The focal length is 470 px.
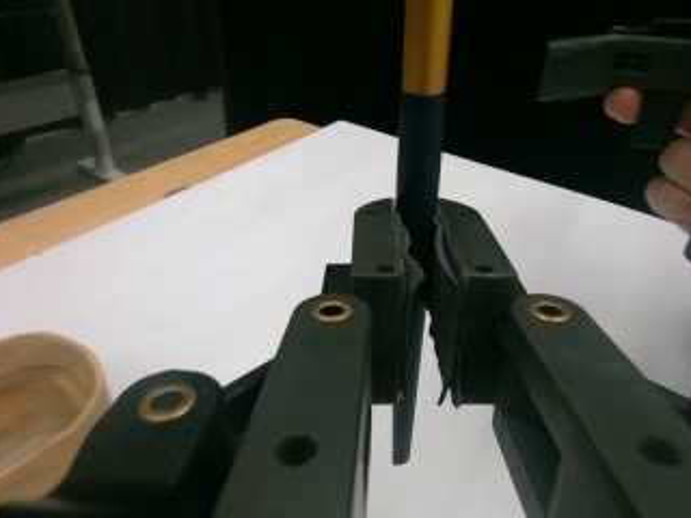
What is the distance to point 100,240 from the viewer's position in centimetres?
39.3

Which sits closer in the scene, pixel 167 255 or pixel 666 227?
pixel 167 255

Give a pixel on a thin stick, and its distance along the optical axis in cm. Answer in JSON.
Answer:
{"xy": [419, 195], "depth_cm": 8.5}

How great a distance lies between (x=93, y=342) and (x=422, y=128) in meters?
0.293

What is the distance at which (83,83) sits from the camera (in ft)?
5.272

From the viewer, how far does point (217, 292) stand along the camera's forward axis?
34.9 centimetres

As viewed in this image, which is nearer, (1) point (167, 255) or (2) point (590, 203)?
(1) point (167, 255)

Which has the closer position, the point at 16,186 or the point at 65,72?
the point at 65,72

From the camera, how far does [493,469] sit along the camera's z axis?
241 mm

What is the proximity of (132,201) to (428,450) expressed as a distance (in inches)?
14.97

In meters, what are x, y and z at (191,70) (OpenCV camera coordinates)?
(-0.783, -0.967, 2.451)

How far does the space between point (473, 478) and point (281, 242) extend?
243mm

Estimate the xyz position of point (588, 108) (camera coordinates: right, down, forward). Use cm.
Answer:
(44.3, -27.4, 82.0)

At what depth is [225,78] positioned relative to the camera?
1.412 metres

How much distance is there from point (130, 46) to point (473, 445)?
2.407 metres

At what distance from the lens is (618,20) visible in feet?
2.476

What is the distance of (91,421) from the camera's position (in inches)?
7.01

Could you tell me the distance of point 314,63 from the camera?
1.307m
